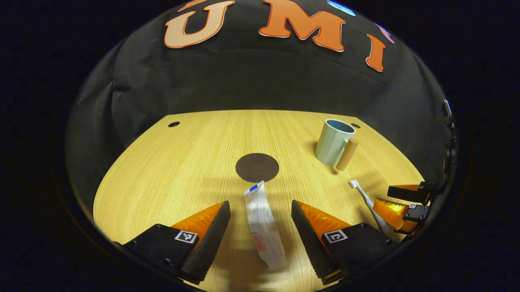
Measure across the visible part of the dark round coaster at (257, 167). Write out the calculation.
True size ≈ 8.9 cm
Edges: (235, 168), (279, 168)
Size in the image = 279 - 235 = 44 px
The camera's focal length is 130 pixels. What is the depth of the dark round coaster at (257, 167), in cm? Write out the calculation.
Distance = focal length * true size / size in the image = 130 * 8.9 / 44 = 26.3 cm
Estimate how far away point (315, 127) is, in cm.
44.5
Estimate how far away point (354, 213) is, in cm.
16.0
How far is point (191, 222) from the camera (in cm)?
8.4
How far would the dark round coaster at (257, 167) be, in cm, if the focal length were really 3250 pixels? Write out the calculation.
Distance = focal length * true size / size in the image = 3250 * 8.9 / 44 = 657.4 cm
